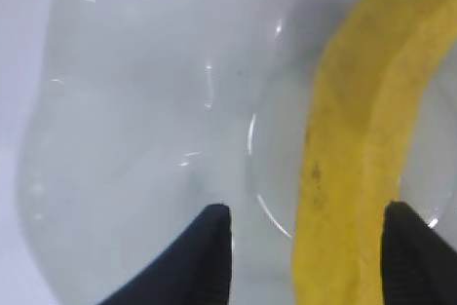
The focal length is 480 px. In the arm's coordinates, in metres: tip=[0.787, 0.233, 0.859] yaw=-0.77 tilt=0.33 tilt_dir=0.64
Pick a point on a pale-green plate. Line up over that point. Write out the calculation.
Pale-green plate: at (133, 89)
Where the gripper would land: (299, 199)
Gap right in the picture ≈ -0.057 m
Gap up in the picture ≈ 0.038 m
Picture right, in the arm's axes = (cos(yaw), sin(yaw)) = (cos(-0.77), sin(-0.77)) = (0.718, -0.696)
Picture up, in the arm's axes = (-sin(yaw), cos(yaw)) = (0.696, 0.718)
Move = gap right × picture right + gap up × picture up = -0.057 × (0.718, -0.696) + 0.038 × (0.696, 0.718) = (-0.014, 0.067) m
Goal = tip + move = (0.787, 0.233) + (-0.014, 0.067) = (0.773, 0.300) m
Length of the move = √((-0.014)² + 0.067²) = 0.068 m
Lined up to begin with (within 0.02 m)? 0.068 ≥ 0.02, so no
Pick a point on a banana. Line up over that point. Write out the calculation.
Banana: at (376, 118)
Where the gripper would land: (299, 199)
Gap right in the picture ≈ 0.024 m
Gap up in the picture ≈ 0.028 m
Picture right, in the arm's axes = (cos(yaw), sin(yaw)) = (cos(-0.77), sin(-0.77)) = (0.718, -0.696)
Picture up, in the arm's axes = (-sin(yaw), cos(yaw)) = (0.696, 0.718)
Move = gap right × picture right + gap up × picture up = 0.024 × (0.718, -0.696) + 0.028 × (0.696, 0.718) = (0.037, 0.003) m
Goal = tip + move = (0.787, 0.233) + (0.037, 0.003) = (0.824, 0.236) m
Length of the move = √(0.037² + 0.003²) = 0.037 m
Lined up to begin with (within 0.02 m)? 0.037 ≥ 0.02, so no
